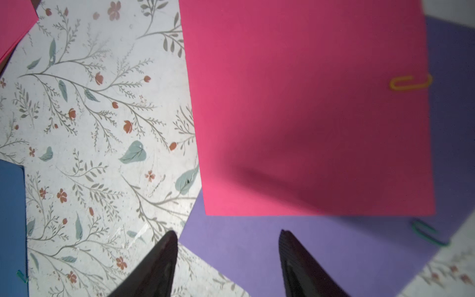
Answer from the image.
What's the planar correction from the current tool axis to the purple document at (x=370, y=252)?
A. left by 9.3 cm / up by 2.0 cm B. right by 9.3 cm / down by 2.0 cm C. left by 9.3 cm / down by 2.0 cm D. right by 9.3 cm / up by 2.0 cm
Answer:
B. right by 9.3 cm / down by 2.0 cm
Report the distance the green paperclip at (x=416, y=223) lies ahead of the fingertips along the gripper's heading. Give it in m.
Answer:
0.010 m
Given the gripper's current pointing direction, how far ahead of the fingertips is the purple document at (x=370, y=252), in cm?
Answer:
0.8 cm
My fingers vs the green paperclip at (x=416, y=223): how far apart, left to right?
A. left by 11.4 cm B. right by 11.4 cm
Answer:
B. right by 11.4 cm
